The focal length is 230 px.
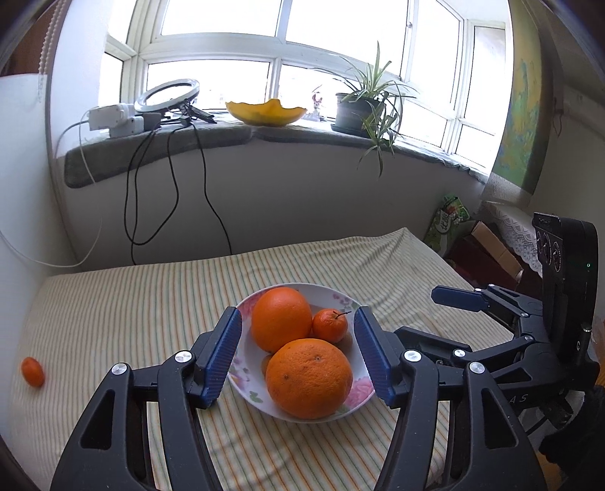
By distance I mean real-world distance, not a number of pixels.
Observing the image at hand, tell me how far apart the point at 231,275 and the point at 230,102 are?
0.370 meters

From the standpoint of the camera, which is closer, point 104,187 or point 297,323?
point 297,323

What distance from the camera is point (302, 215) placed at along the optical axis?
567mm

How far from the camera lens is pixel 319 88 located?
106.4 cm

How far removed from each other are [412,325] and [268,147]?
1.371 ft

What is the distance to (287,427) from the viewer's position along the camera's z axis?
17.3cm

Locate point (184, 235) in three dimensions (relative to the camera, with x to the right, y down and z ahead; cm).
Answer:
(-24.7, -3.5, 46.4)

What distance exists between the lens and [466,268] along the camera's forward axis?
737 mm

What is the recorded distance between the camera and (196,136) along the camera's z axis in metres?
0.371

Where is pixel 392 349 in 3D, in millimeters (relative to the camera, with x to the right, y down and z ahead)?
(37, 39, 81)

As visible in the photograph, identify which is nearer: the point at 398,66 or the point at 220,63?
the point at 220,63

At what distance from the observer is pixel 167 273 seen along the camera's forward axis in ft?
1.049

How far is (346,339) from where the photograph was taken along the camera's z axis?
0.786 ft

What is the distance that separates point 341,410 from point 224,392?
0.117 metres

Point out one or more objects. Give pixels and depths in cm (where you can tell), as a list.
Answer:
- flowered white bowl [242,382]: 18.5 cm
- ring light [168,94]
- potted plant [356,110]: 49.6 cm
- small tangerine [33,372]
- green bag [450,219]: 72.9 cm
- yellow dish [267,111]: 40.0 cm

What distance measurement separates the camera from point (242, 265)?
1.189 feet

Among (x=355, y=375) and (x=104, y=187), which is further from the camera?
(x=104, y=187)

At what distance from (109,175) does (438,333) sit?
0.638m
